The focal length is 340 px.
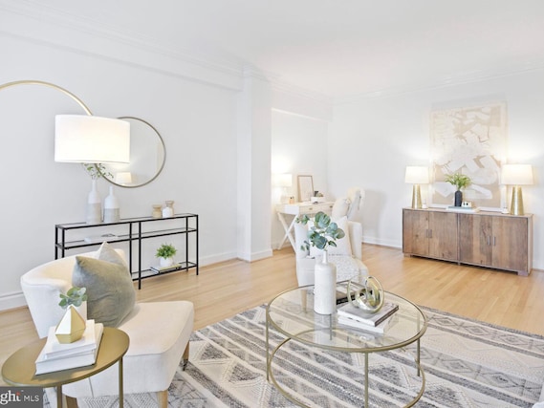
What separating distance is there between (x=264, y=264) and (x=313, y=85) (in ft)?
9.50

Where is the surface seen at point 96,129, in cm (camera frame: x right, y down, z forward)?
(-127, -54, 252)

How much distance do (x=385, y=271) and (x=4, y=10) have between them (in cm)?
455

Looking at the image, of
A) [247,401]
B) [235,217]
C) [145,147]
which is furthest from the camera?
[235,217]

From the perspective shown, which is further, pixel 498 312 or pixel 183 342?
pixel 498 312

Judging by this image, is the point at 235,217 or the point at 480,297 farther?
the point at 235,217

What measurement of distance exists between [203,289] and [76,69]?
2470mm

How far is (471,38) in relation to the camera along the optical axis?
3.55 m

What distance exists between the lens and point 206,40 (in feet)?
12.2

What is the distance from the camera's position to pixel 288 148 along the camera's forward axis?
5748 mm

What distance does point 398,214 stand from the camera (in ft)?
18.2

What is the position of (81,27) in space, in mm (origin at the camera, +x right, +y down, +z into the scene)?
(-1773, -1652, 3250)

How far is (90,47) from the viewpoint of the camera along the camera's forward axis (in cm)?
334

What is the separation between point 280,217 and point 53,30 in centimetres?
355

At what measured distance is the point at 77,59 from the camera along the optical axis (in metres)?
3.33

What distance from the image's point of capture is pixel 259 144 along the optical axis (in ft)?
15.7

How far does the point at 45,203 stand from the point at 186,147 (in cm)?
162

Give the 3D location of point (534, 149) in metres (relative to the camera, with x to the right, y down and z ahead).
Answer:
(3.34, -0.69, 4.23)

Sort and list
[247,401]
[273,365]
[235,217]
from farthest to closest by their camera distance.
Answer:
1. [235,217]
2. [273,365]
3. [247,401]

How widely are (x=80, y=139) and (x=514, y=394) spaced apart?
10.2 ft

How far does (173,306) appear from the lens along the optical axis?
2.03 metres

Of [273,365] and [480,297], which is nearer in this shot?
[273,365]

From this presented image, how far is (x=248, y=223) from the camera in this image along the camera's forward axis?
4.75 metres
